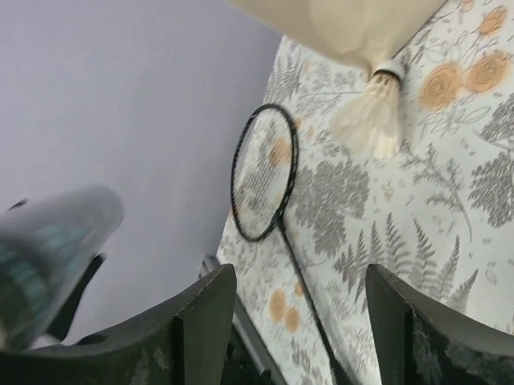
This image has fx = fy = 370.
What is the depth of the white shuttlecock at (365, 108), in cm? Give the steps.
Actual size ~ 4.8 cm
Endpoints: (340, 108), (398, 109)
Size in pixels = sqrt((398 - 340)**2 + (109 - 108)**2) = 58 px
Depth = focal length * actual size / size in pixels = 370 * 4.8 / 58 = 30.6 cm
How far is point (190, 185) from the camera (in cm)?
67.0
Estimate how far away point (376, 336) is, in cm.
13.2
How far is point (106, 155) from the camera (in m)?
0.592
